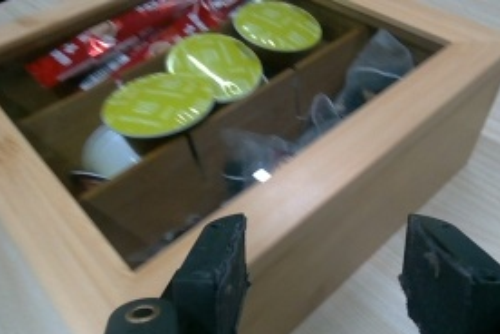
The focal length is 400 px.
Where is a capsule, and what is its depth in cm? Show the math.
Pixel: (156, 100)
Edge pixels: (102, 106), (212, 106)
Size in pixels = 212 − 102 = 110 px
Actual size ≈ 5.5 cm
Depth = focal length × actual size / size in pixels = 400 × 5.5 / 110 = 20.0 cm
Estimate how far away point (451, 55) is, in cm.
18.8
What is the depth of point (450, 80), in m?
0.18
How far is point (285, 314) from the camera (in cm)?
17.8
